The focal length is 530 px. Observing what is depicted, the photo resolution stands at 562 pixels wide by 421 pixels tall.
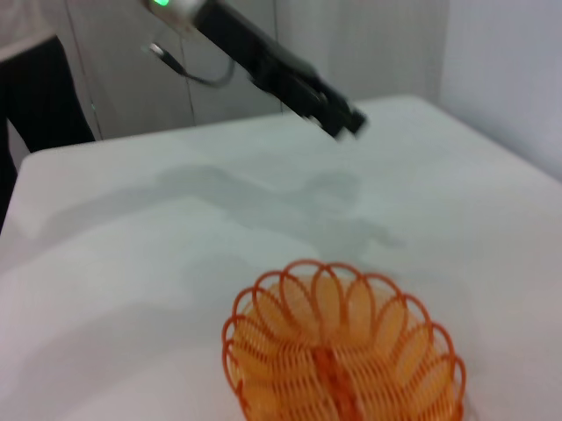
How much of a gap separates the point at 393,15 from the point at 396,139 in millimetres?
306

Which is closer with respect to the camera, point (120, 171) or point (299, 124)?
point (120, 171)

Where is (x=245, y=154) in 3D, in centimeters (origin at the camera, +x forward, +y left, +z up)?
(73.8, 5.8, 8.0)

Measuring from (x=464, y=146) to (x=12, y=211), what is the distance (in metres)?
0.586

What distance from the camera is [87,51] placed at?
56.16 inches

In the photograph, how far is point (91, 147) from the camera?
770mm

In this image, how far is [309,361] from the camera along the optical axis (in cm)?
37.3

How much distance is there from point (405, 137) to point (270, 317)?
463 mm

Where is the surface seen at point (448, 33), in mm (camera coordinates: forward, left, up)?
(838, -252, 279)

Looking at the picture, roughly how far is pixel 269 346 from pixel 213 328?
79 millimetres

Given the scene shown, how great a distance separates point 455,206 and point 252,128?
34.7cm

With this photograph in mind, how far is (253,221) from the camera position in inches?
23.14

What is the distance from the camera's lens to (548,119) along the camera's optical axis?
68.3 cm

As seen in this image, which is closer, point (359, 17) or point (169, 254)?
point (169, 254)

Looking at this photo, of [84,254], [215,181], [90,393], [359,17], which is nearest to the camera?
[90,393]

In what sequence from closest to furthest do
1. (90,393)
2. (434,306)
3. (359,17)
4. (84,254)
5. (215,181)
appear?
(90,393), (434,306), (84,254), (215,181), (359,17)

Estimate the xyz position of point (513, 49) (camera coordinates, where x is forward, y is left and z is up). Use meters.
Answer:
(0.719, -0.302, 0.218)

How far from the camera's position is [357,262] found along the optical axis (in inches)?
20.41

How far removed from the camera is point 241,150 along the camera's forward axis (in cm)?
75.3

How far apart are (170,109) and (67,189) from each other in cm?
93.8

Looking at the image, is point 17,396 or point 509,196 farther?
point 509,196

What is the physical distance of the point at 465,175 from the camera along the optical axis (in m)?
0.671

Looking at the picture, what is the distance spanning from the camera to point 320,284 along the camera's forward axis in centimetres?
41.4
